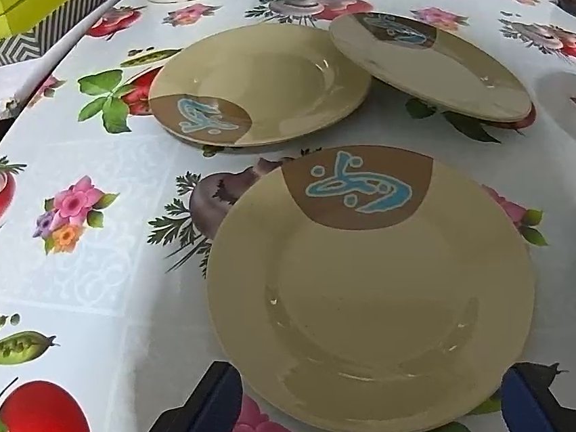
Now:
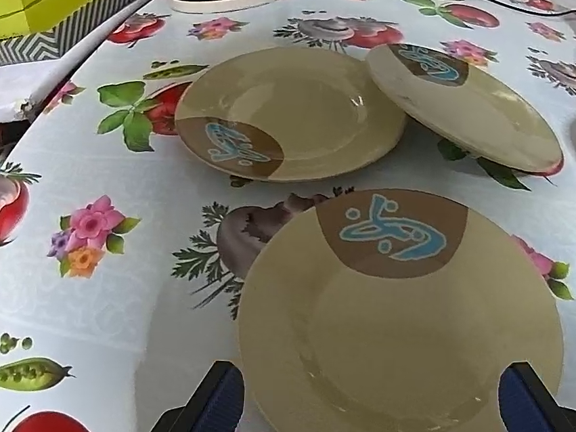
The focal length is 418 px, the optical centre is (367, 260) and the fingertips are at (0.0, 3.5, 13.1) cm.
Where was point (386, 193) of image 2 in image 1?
[351, 150]
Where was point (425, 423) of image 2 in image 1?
[397, 369]
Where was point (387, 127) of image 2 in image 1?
[353, 89]
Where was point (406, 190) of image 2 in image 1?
[371, 146]
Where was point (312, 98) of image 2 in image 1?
[278, 68]
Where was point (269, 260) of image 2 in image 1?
[236, 220]
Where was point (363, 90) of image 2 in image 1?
[328, 56]
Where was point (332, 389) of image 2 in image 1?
[302, 339]
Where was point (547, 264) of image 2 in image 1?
[519, 211]
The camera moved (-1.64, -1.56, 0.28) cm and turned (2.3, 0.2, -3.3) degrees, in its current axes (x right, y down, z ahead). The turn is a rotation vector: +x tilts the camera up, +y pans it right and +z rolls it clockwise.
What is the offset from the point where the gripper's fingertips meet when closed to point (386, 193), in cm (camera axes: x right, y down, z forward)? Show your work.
In image 1: (351, 150)
Lens distortion: small
Corrected for the turn = (351, 150) rotated by (-2.3, -0.2, 3.3) degrees = (356, 167)
Parallax in x = 356 − 386 = -30 px
Pixels from centre = 356 − 367 = -11 px
Depth = (focal length × move right − pixels from centre × move ahead) / parallax = (418 × (-1.64) − (-11) × 0.28) / (-30) = (-685.52 − (-3.08)) / (-30) = -682.44 / (-30) = 22.7 cm
Right of the camera = (x − centre x) × depth / focal length = (386 − 367) × 22.7 / 418 = 1.0 cm
Down from the camera = (y − centre y) × depth / focal length = (193 − 260) × 22.7 / 418 = -3.6 cm
Offset = (right, down, depth) − fingertips = (1.0, -3.6, 22.7) − (0.0, 3.5, 13.1) = (1.0, -7.1, 9.6) cm
Is that point where the fingertips would close? no
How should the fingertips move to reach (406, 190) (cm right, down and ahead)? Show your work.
In image 1: (371, 146)
Lens distortion: small
Corrected for the turn = (371, 146) rotated by (-2.3, -0.2, 3.3) degrees = (376, 164)
Parallax in x = 376 − 406 = -30 px
Pixels from centre = 376 − 367 = 9 px
Depth = (focal length × move right − pixels from centre × move ahead) / parallax = (418 × (-1.64) − 9 × 0.28) / (-30) = (-685.52 − 2.52) / (-30) = -688.04 / (-30) = 22.9 cm
Right of the camera = (x − centre x) × depth / focal length = (406 − 367) × 22.9 / 418 = 2.1 cm
Down from the camera = (y − centre y) × depth / focal length = (190 − 260) × 22.9 / 418 = -3.8 cm
Offset = (right, down, depth) − fingertips = (2.1, -3.8, 22.9) − (0.0, 3.5, 13.1) = (2.1, -7.3, 9.8) cm
Is that point where the fingertips would close? no
